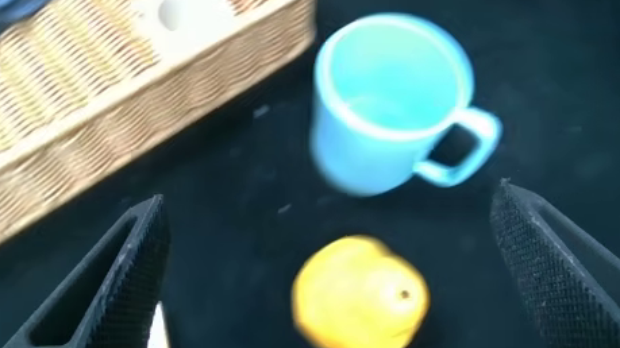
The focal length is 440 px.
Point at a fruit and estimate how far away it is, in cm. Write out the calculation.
Location: (361, 301)
Opposite edges: (305, 262), (410, 341)
Apparent size = √((410 − 305)² + (341 − 262)²) = 131 px
Real size ≈ 7.1 cm
Distance = focal length × real size / apparent size = 440 × 7.1 / 131 = 23.8 cm
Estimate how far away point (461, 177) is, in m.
0.271
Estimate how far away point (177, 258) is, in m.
0.286
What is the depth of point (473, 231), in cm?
30.4
